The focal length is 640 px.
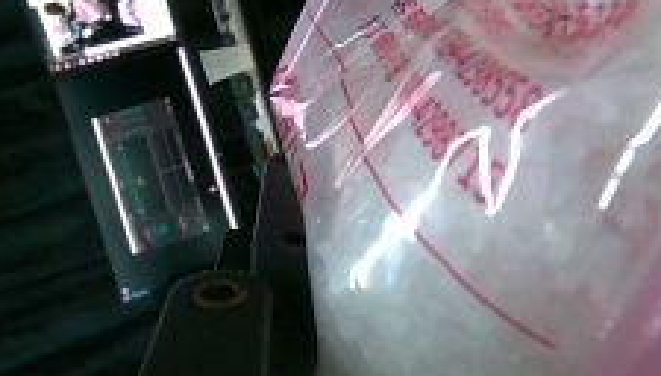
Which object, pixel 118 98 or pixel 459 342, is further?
pixel 118 98

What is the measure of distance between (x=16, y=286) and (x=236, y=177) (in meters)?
0.980

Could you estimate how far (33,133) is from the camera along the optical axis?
2077 millimetres

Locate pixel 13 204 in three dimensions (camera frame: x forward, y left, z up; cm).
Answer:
(209.1, 104.3, -5.4)

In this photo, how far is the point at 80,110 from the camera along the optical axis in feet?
5.390

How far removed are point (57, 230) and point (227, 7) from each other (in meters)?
1.196

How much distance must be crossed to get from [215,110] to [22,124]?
813 millimetres

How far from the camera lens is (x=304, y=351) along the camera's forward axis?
8.5 cm

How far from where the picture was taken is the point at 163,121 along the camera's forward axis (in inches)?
65.29

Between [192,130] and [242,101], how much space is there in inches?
9.83

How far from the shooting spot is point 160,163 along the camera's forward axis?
1.672 m

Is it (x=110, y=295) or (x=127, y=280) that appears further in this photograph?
(x=110, y=295)

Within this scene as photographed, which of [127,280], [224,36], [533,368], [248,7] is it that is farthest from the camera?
[127,280]

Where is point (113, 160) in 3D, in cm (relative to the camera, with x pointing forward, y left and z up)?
(166.3, 56.6, 7.2)

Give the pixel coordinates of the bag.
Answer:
[530, 212]

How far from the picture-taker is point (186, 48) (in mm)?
1636

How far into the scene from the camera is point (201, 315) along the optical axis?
74mm

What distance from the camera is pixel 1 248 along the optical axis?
2.104m
